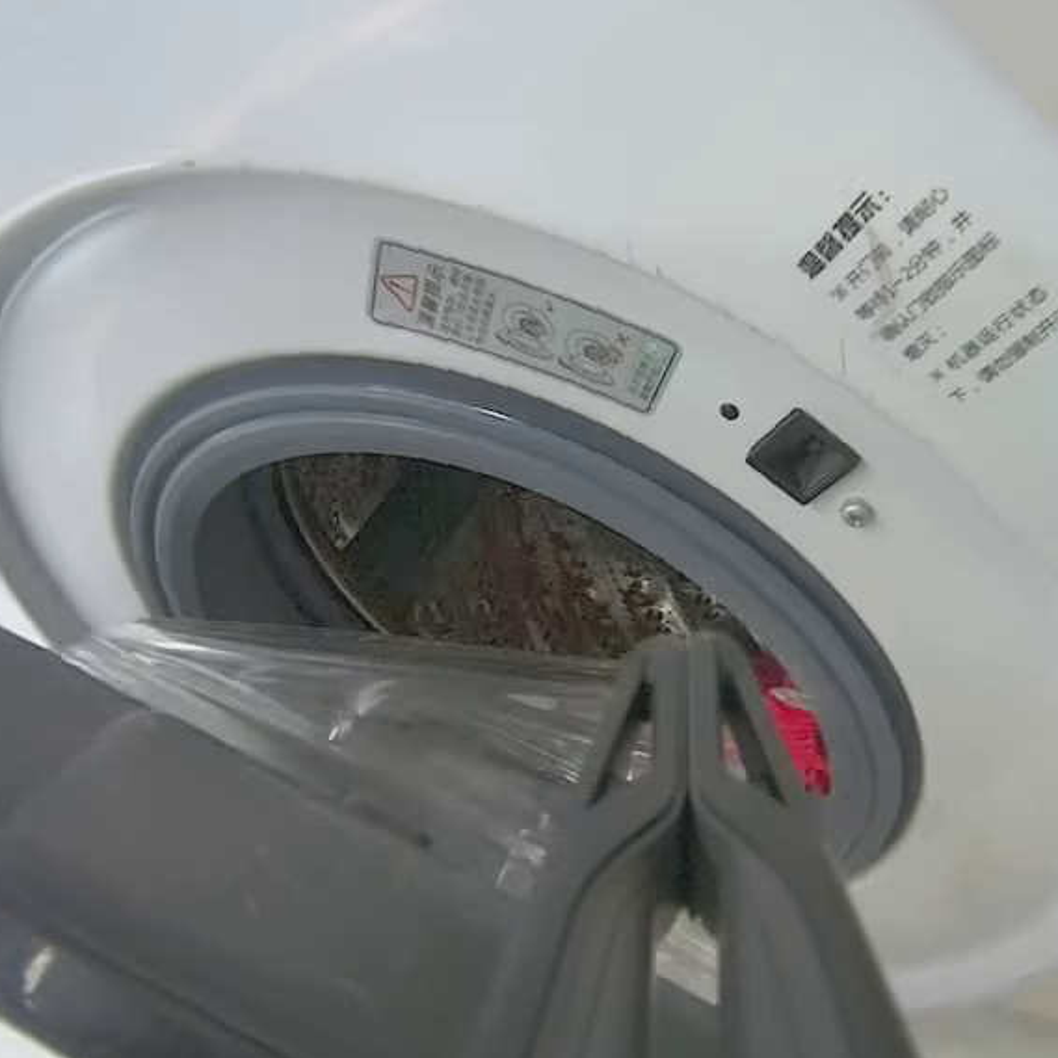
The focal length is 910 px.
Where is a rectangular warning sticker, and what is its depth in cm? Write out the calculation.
Pixel: (525, 324)
Edges: (375, 275), (668, 377)
Apparent size = sqrt((668 - 375)**2 + (377 - 275)**2) = 310 px
Actual size ~ 8.1 cm
Distance = focal length * actual size / apparent size = 910 * 8.1 / 310 = 23.8 cm
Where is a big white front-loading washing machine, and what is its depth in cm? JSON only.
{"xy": [582, 71], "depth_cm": 16.5}
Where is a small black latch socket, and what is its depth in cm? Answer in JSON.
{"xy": [804, 456], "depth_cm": 23.7}
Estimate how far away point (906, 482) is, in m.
0.23
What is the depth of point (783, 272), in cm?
18.1
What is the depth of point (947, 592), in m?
0.26
